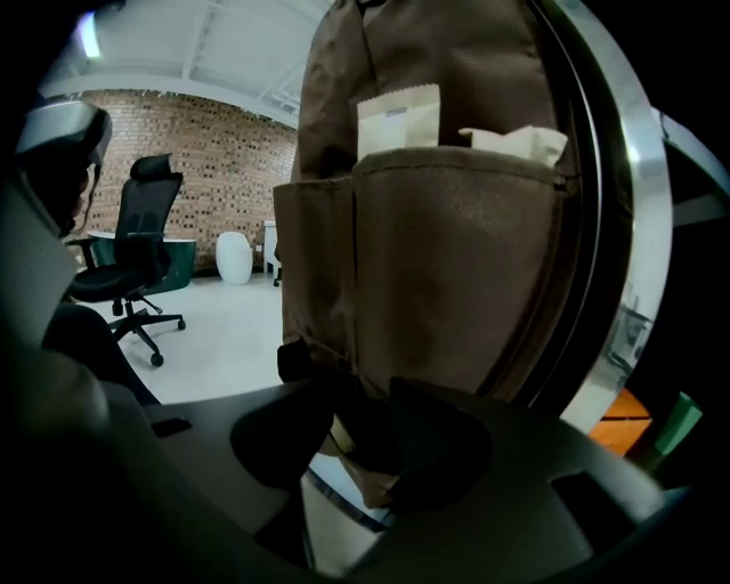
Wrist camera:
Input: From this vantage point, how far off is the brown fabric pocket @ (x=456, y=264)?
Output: 0.07 m
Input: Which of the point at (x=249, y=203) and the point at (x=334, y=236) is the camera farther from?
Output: the point at (x=249, y=203)
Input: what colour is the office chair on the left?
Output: Black
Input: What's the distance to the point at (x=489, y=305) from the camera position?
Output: 0.06 m
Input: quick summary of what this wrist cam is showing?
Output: A brown fabric organizer with pale packets in its pockets is close to the gripper, with a black office chair, a white floor and a brick wall behind it.
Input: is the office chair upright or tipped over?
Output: Upright
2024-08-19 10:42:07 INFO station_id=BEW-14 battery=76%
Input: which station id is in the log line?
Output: BEW-14
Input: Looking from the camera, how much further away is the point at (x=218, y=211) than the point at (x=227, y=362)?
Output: 1.00 m
